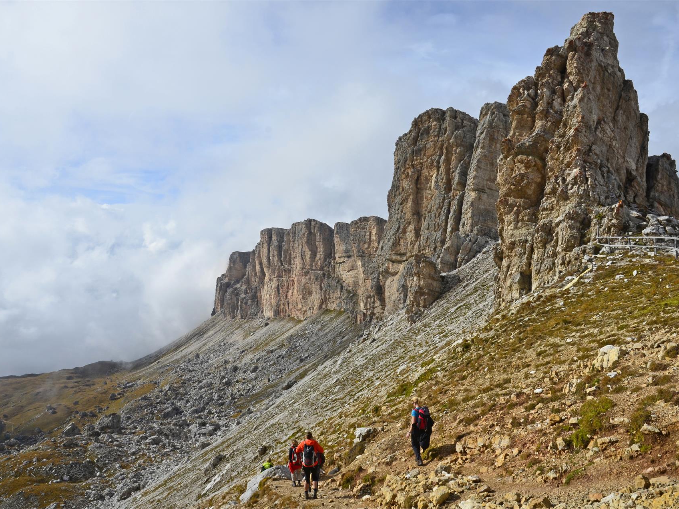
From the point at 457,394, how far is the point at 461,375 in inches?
113

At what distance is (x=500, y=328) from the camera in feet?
91.9

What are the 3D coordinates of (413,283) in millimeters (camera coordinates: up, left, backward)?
(-4449, -11521, -69347)

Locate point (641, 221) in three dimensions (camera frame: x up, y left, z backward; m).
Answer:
(2.39, -22.27, -32.51)

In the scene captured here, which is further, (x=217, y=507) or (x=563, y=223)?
(x=563, y=223)

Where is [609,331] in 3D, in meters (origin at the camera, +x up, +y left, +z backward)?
(-3.30, -11.47, -18.77)

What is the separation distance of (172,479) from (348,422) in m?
37.2

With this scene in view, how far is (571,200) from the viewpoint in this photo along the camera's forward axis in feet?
119

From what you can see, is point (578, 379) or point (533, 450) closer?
point (533, 450)

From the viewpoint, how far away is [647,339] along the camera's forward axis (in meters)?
15.8

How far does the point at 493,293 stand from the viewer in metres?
44.9

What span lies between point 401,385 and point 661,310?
16.1m

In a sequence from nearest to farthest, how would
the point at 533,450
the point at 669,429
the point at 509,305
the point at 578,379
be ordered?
the point at 669,429 → the point at 533,450 → the point at 578,379 → the point at 509,305

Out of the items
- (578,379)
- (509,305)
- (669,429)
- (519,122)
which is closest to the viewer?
(669,429)

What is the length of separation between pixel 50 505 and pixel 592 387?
76.0m

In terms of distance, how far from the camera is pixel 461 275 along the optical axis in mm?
72518

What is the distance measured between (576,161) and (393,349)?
29389 mm

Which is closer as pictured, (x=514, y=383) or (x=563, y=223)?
(x=514, y=383)

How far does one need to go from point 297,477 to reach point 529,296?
22079mm

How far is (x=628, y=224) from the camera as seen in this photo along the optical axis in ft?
105

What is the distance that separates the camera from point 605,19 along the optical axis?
149ft

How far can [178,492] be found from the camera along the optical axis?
47.9 meters

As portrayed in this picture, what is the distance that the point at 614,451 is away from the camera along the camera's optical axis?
10.5 metres
